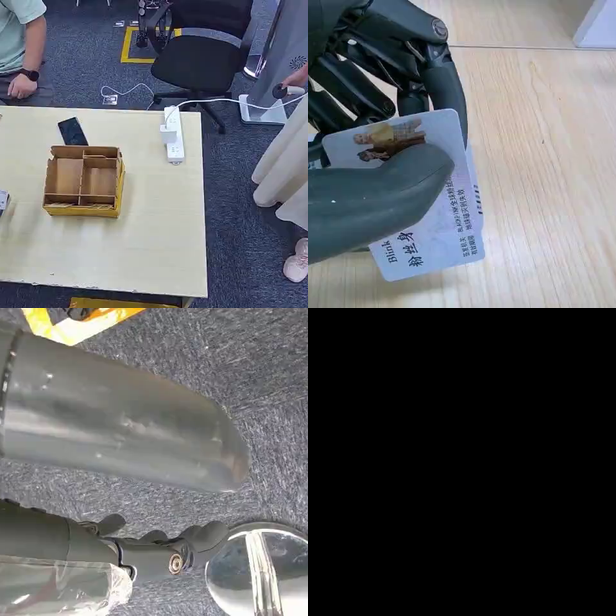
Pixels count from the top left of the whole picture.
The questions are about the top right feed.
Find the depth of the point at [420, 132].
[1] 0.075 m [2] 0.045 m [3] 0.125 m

3

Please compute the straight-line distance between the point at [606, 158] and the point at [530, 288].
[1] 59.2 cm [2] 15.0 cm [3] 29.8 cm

2

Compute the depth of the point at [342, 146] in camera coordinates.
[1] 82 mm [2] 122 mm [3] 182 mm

2

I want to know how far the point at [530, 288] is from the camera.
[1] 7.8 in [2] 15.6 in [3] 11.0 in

1

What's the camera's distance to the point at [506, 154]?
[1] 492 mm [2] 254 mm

2

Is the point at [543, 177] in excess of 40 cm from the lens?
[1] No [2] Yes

1

